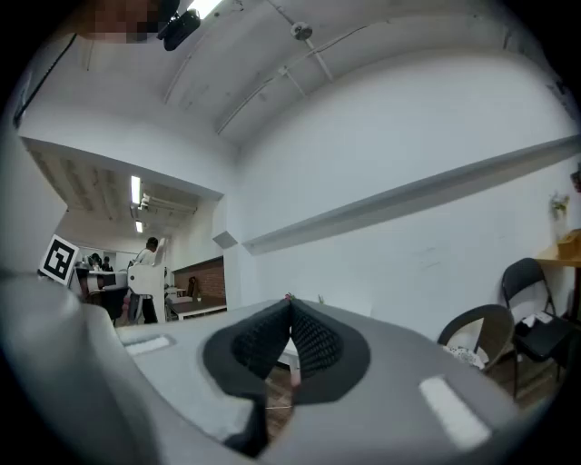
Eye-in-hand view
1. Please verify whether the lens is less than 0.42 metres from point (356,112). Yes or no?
no
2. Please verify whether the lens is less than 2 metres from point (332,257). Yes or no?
yes
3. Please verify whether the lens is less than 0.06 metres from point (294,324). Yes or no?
no
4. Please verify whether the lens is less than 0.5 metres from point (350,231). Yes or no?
no
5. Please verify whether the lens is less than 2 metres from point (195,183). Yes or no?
yes
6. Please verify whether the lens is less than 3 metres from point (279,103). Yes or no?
yes
